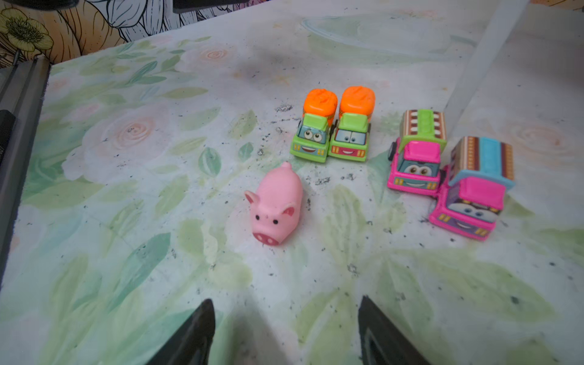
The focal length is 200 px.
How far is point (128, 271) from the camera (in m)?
0.131
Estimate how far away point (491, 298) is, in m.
0.106
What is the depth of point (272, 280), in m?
0.120
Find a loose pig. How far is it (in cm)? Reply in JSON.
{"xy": [274, 204], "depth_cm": 11.8}
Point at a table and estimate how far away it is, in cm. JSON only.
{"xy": [126, 252], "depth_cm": 13.8}
